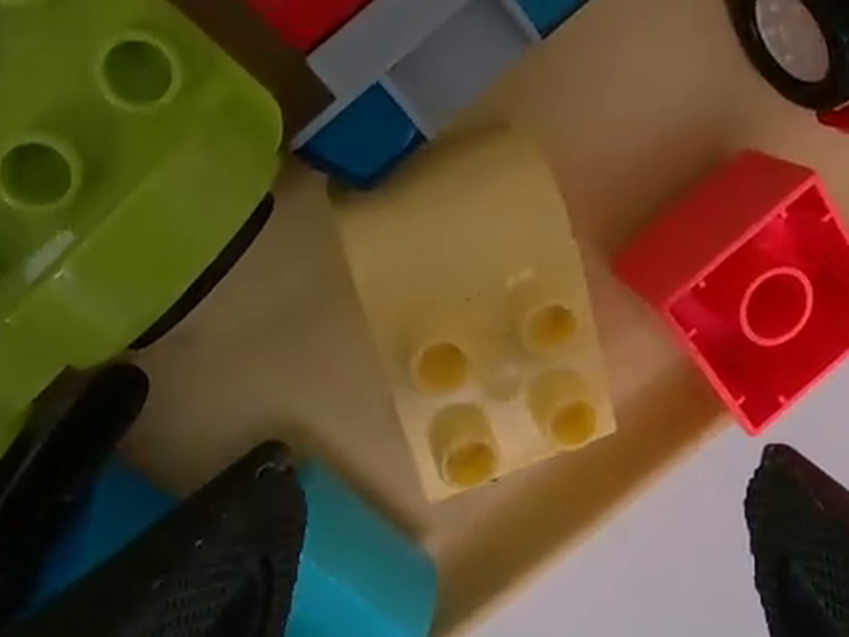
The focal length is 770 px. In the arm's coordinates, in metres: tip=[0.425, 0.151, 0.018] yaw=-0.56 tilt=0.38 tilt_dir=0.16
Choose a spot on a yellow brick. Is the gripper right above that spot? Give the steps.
Yellow brick: at (465, 259)
Going straight down, the gripper lands at: (483, 414)
Error right in the image ≈ -0.002 m
Error up in the image ≈ 0.024 m
Image right, in the arm's axes = (cos(yaw), sin(yaw)) = (cos(-0.56), sin(-0.56)) = (0.847, -0.531)
Image up, in the arm's axes = (-sin(yaw), cos(yaw)) = (0.531, 0.847)
Move = error right × image right + error up × image up = -0.002 × (0.847, -0.531) + 0.024 × (0.531, 0.847) = (0.011, 0.021) m
Target = tip + move = (0.425, 0.151) + (0.011, 0.021) = (0.436, 0.172) m
Distance to move = √(0.011² + 0.021²) = 0.024 m
Lined up (within 0.02 m)? 0.024 ≥ 0.02, so no
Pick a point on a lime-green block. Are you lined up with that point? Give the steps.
Lime-green block: at (71, 146)
Going straight down, the gripper lands at: (483, 414)
Error right in the image ≈ -0.048 m
Error up in the image ≈ 0.043 m
Image right, in the arm's axes = (cos(yaw), sin(yaw)) = (cos(-0.56), sin(-0.56)) = (0.847, -0.531)
Image up, in the arm's axes = (-sin(yaw), cos(yaw)) = (0.531, 0.847)
Move = error right × image right + error up × image up = -0.048 × (0.847, -0.531) + 0.043 × (0.531, 0.847) = (-0.018, 0.062) m
Target = tip + move = (0.425, 0.151) + (-0.018, 0.062) = (0.407, 0.213) m
Distance to move = √((-0.018)² + 0.062²) = 0.065 m
Lined up (within 0.02 m)? 0.065 ≥ 0.02, so no
